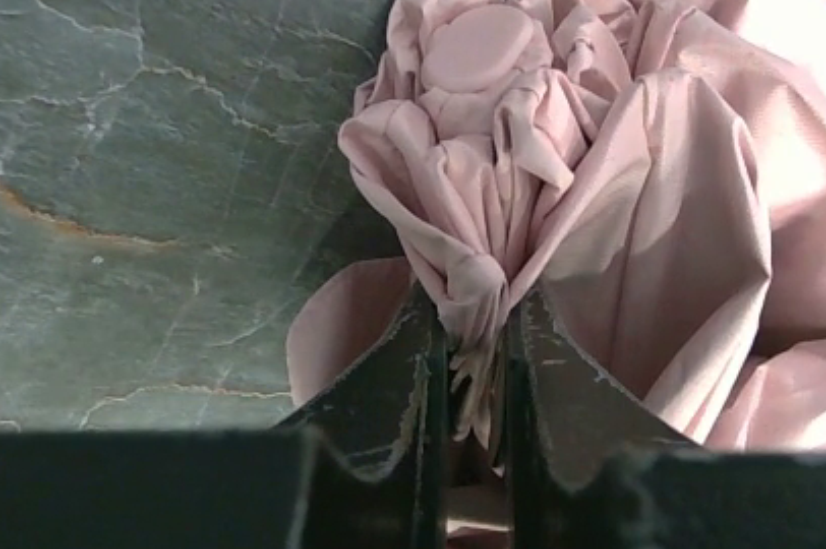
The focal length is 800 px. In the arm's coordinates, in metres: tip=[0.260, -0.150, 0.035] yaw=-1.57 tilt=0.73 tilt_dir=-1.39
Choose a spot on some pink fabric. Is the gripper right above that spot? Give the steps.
Pink fabric: pixel (637, 137)
Going straight down, the gripper lands at: (379, 207)
Error right in the image ≈ 0.027 m
Error up in the image ≈ 0.030 m
Image right, in the arm's axes = (cos(yaw), sin(yaw)) = (cos(-1.57), sin(-1.57)) = (0.001, -1.000)
Image up, in the arm's axes = (-sin(yaw), cos(yaw)) = (1.000, 0.001)
Move = error right × image right + error up × image up = 0.027 × (0.001, -1.000) + 0.030 × (1.000, 0.001) = (0.030, -0.027) m
Goal = tip + move = (0.260, -0.150) + (0.030, -0.027) = (0.290, -0.177) m
Distance to move = √(0.030² + (-0.027)²) = 0.040 m
Lined up (within 0.02 m)? 0.040 ≥ 0.02, so no
